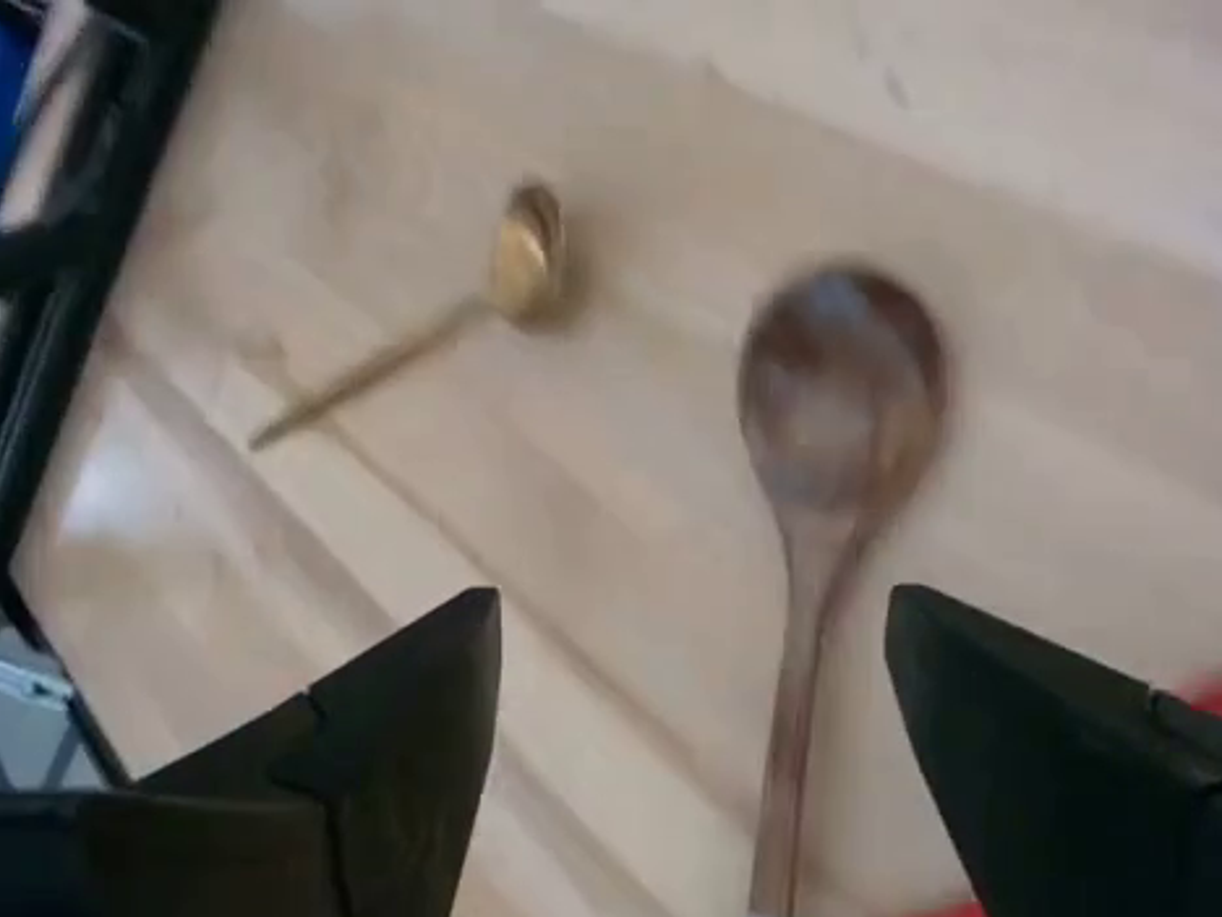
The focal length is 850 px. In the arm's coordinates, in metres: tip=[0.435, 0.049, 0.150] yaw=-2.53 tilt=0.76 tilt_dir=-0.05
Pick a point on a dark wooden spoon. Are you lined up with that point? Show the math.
Dark wooden spoon: pixel (831, 416)
Where the gripper would land if lowered vertically: (976, 580)
Gap right in the picture ≈ -0.030 m
Gap up in the picture ≈ 0.044 m
Picture right, in the arm's axes = (cos(yaw), sin(yaw)) = (cos(-2.53), sin(-2.53)) = (-0.819, -0.574)
Picture up, in the arm's axes = (-sin(yaw), cos(yaw)) = (0.574, -0.819)
Move = gap right × picture right + gap up × picture up = -0.030 × (-0.819, -0.574) + 0.044 × (0.574, -0.819) = (0.050, -0.019) m
Target = tip + move = (0.435, 0.049) + (0.050, -0.019) = (0.485, 0.030) m
Length of the move = √(0.050² + (-0.019)²) = 0.053 m
Lined up (within 0.02 m)? 0.053 ≥ 0.02, so no
